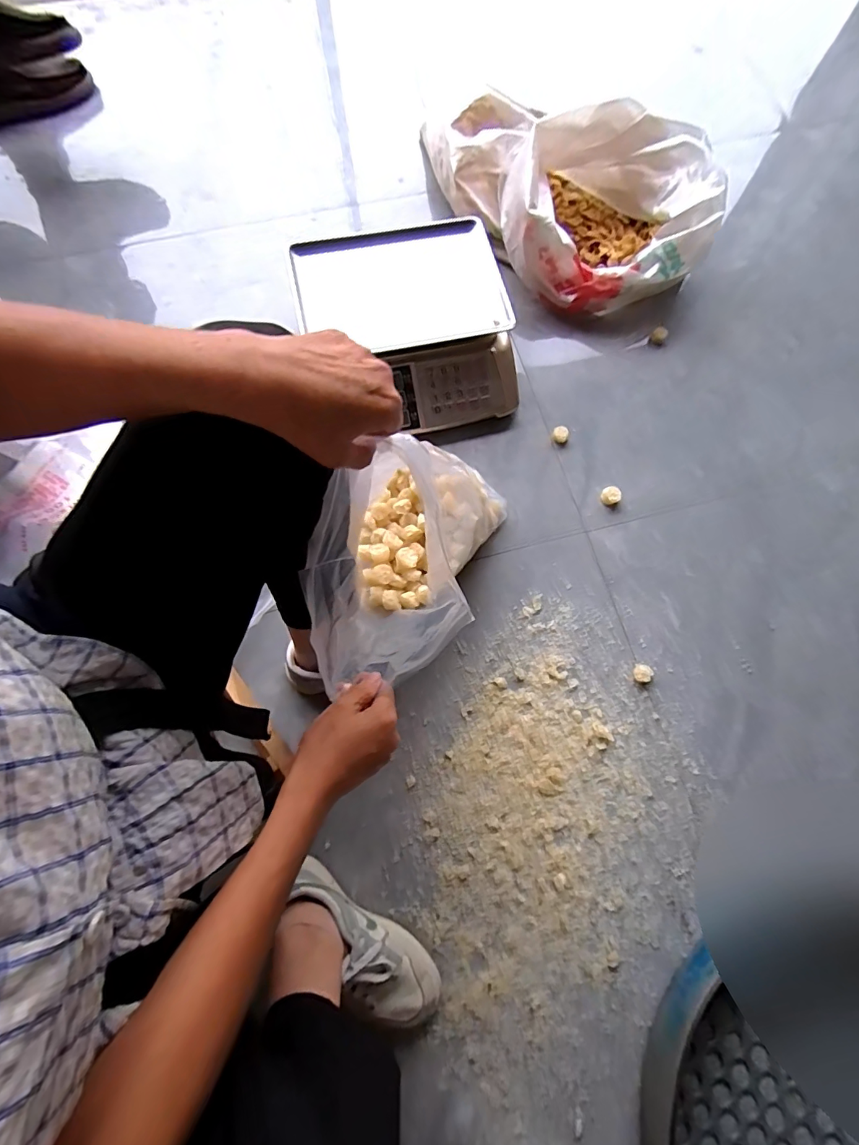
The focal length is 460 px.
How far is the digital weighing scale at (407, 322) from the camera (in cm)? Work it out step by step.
Endpoints: (304, 330), (509, 298)
Actual size ≈ 35.9 cm
Size in the image = sqrt((509 - 304)^2 + (330 - 298)^2) = 207 px
Distance = focal length * actual size / size in the image = 460 * 35.9 / 207 = 79.8 cm
